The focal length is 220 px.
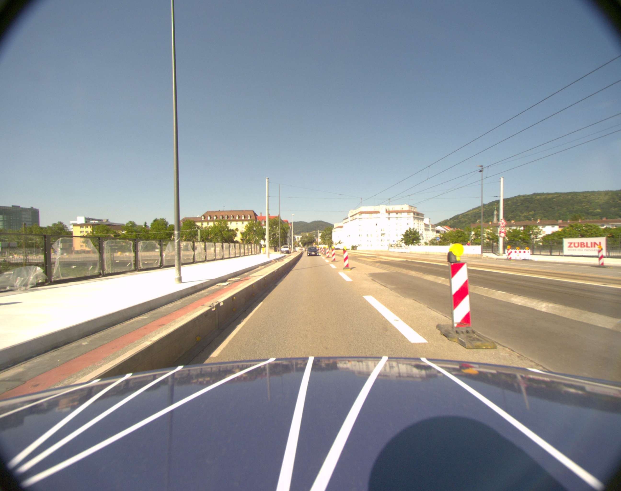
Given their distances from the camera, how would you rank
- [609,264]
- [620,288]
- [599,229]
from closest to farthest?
1. [620,288]
2. [609,264]
3. [599,229]

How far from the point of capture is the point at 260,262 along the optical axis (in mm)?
20600

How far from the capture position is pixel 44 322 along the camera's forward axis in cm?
463

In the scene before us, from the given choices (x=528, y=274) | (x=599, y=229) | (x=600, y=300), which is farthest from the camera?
(x=599, y=229)

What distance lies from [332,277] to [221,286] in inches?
211

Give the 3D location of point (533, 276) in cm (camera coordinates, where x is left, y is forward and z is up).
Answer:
(-946, 929, -123)

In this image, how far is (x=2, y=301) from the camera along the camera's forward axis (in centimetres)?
618

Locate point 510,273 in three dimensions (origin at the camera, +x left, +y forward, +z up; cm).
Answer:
(-945, 1036, -122)

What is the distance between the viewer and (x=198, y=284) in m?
9.19

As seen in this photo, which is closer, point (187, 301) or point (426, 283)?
point (187, 301)

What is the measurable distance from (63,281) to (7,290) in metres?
1.66

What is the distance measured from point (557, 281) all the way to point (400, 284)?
5607 millimetres

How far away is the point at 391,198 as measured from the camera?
26384mm

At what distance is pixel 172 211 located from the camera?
27.3 ft

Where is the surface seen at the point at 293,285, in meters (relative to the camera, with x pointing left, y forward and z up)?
(0.78, 9.33, -1.59)

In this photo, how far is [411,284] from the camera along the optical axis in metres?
8.81

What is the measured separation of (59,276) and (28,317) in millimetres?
4793

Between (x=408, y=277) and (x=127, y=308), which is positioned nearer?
(x=127, y=308)

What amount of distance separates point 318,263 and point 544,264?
61.2 ft

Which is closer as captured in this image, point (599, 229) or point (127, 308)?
point (127, 308)

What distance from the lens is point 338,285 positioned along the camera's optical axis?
9113 millimetres

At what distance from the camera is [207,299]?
24.9 ft

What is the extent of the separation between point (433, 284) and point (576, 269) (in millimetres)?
13118
